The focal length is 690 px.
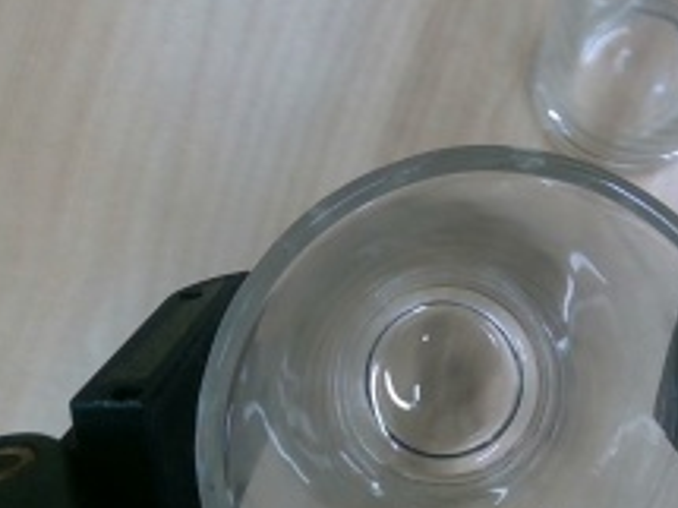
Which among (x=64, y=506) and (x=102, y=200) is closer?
(x=64, y=506)

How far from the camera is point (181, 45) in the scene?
237 millimetres

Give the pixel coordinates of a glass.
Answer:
(490, 421)

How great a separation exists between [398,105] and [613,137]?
0.227 ft

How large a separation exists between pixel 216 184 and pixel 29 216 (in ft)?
0.206

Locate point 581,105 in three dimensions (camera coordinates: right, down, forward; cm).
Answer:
(6.6, -4.0, 18.4)

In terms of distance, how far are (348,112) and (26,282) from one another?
4.67 inches

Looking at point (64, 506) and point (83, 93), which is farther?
point (83, 93)

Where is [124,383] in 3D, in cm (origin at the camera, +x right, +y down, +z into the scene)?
(-2.3, 1.4, 7.5)

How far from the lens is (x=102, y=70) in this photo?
240mm

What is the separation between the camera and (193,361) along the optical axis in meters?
0.082

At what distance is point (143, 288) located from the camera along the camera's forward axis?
0.227m

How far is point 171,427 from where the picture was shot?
0.076 meters

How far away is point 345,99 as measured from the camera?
22.6cm

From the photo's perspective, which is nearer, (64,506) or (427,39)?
(64,506)

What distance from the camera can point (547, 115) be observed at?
21.2 centimetres

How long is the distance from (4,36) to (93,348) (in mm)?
111

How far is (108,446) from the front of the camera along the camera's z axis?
0.072 meters
